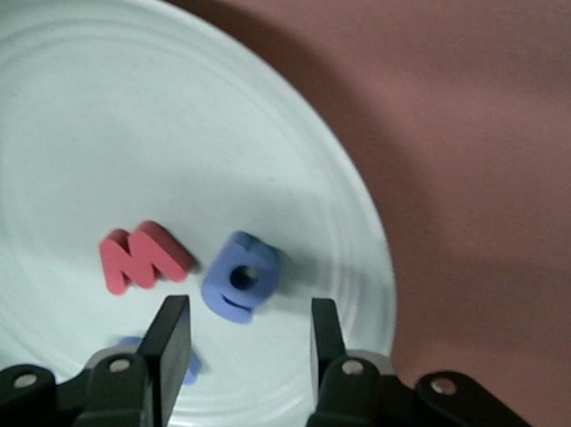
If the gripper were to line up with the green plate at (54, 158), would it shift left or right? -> Left
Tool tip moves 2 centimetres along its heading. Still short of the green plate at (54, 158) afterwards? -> Yes
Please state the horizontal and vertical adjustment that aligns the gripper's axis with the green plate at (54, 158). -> 7.4 centimetres to the left and 5.6 centimetres up
